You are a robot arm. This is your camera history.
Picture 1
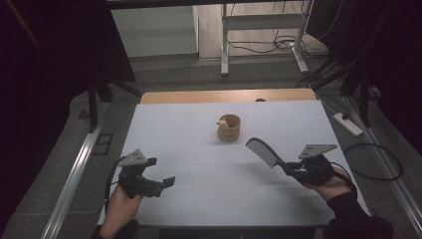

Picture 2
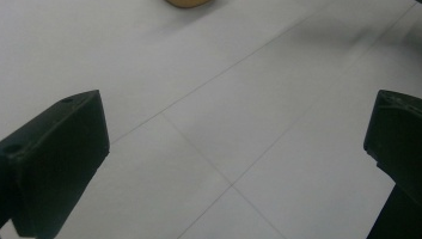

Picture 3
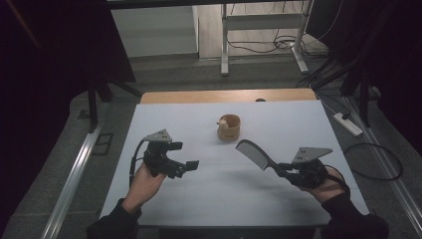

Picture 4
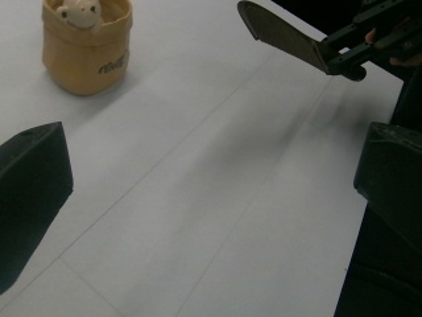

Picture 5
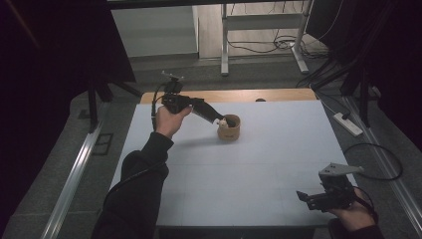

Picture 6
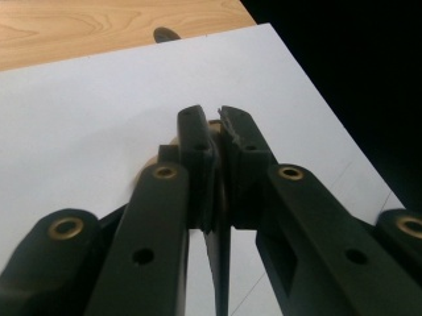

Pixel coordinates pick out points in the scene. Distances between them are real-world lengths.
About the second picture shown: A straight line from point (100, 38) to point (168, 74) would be 83 millimeters long.
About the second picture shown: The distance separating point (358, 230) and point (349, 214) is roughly 14 millimeters.
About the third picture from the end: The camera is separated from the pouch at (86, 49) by 242 millimeters.
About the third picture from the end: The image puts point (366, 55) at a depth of 288 millimeters.
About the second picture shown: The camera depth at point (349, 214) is 216 millimeters.
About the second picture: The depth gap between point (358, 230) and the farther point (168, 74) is 58 millimeters.
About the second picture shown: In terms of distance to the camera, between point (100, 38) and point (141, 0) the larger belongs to point (141, 0).
